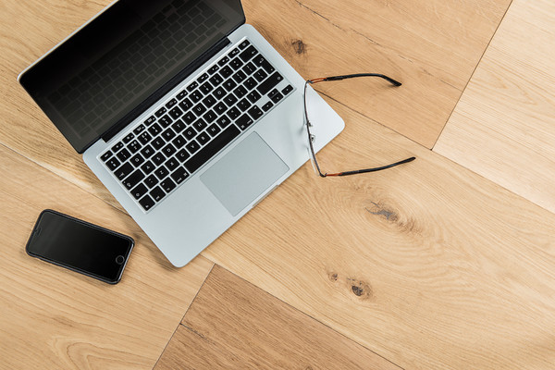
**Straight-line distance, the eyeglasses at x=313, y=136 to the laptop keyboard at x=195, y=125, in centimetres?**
Best guess: 16.7 centimetres.

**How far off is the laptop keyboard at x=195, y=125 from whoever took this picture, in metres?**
Estimated at 0.841 metres.

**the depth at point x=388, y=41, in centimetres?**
I'd say 89.2 centimetres.

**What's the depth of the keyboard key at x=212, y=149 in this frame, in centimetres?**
It's about 83.7 centimetres away.

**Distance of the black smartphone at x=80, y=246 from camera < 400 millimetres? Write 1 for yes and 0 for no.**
0

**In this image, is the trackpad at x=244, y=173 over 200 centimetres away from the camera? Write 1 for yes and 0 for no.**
0

